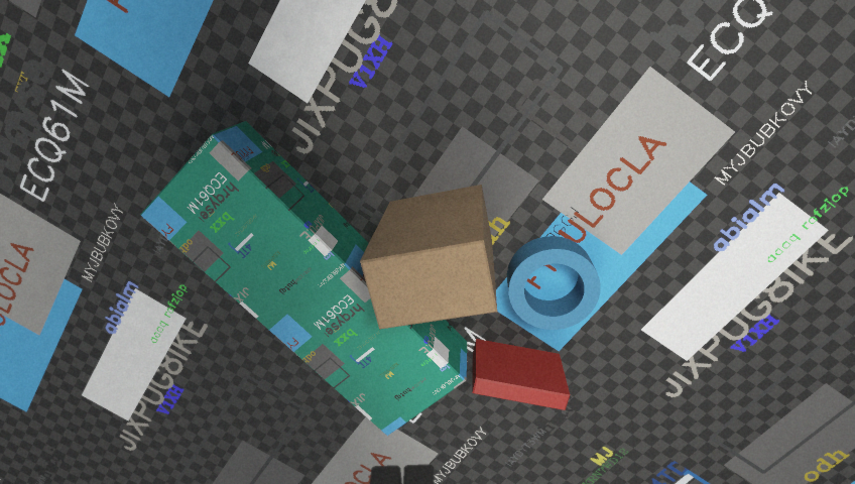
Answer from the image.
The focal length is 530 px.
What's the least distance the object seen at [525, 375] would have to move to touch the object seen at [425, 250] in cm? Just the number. 6.2
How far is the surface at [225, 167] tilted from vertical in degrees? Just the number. 90
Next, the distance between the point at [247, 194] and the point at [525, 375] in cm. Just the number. 17.7
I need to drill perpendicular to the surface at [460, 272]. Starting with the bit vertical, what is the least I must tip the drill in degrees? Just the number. 0
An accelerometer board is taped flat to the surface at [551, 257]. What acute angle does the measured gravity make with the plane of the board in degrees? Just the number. 90
